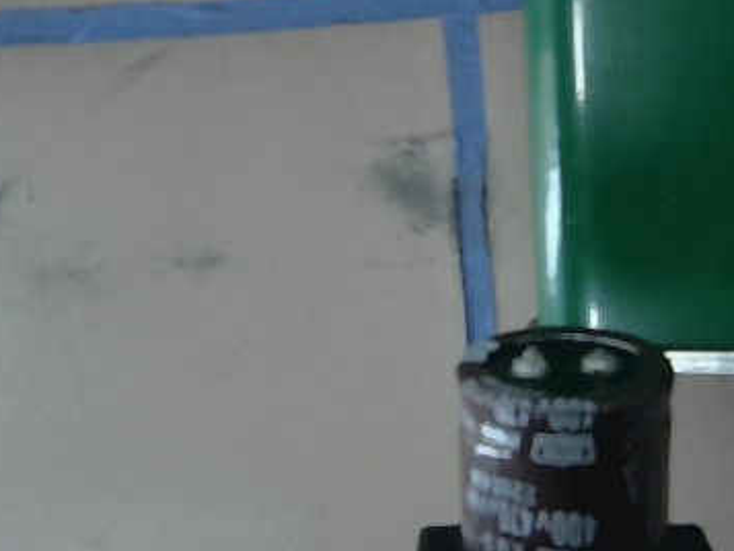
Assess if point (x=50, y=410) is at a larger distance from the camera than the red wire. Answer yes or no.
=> not found
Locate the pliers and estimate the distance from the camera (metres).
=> no pliers in this image
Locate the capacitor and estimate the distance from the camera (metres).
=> (x=562, y=510), 0.121 m
